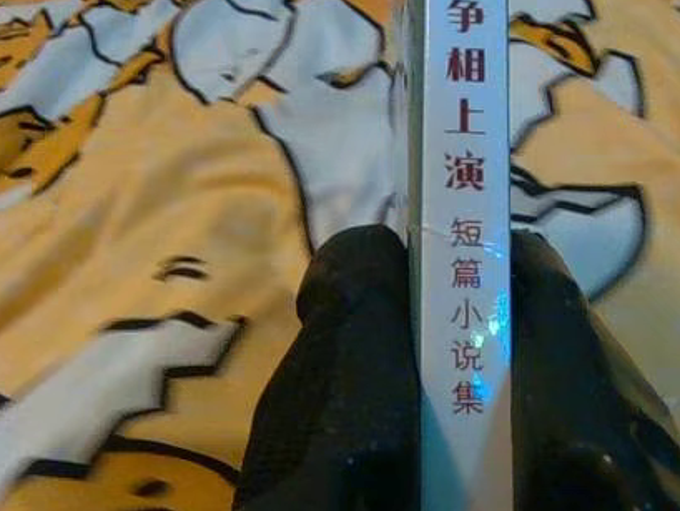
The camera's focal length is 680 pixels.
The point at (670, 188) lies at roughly 0.322 m from the camera.
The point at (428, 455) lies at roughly 0.071 m from the camera.
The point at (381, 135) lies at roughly 0.385 m from the camera.
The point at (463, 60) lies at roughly 0.079 m from the camera.
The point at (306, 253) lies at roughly 0.339 m from the camera.
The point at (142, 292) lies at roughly 0.309 m from the camera.
